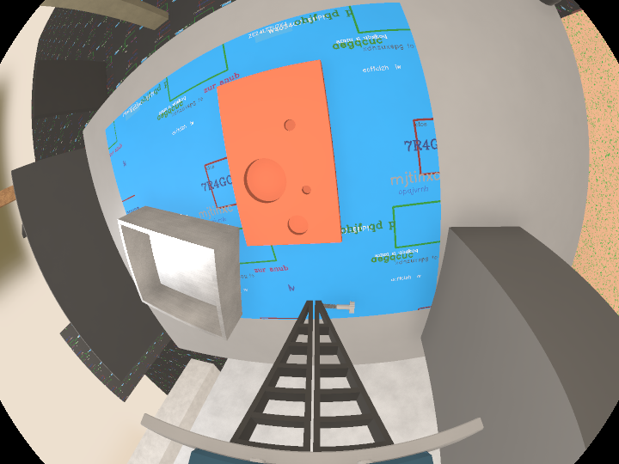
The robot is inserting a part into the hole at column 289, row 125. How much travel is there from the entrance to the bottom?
0.004m
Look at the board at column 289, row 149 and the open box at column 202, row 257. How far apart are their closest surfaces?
0.009m
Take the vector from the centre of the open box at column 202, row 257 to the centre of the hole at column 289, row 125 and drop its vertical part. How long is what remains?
0.226m
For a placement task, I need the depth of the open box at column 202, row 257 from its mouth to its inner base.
0.048m
